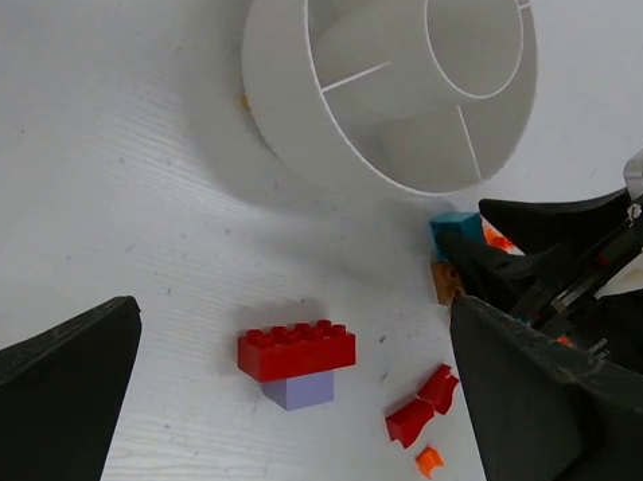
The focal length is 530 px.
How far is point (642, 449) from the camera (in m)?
0.06
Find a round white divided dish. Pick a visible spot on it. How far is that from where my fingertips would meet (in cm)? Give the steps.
Where the fingertips would meet: pixel (291, 308), depth ≈ 14.9 cm
Round white divided dish: pixel (390, 62), depth ≈ 23.6 cm
Forward = object depth - fingertip depth = 23.6 - 14.9 = 8.7 cm
Right of the fingertips ≈ 4.1 cm
Down from the fingertips ≈ -10.1 cm
Total distance = √(forward² + right² + down²) = √(8.7² + 4.1² + (-10.1)²) = 13.9 cm
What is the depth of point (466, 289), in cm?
35.9
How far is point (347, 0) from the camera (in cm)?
28.7
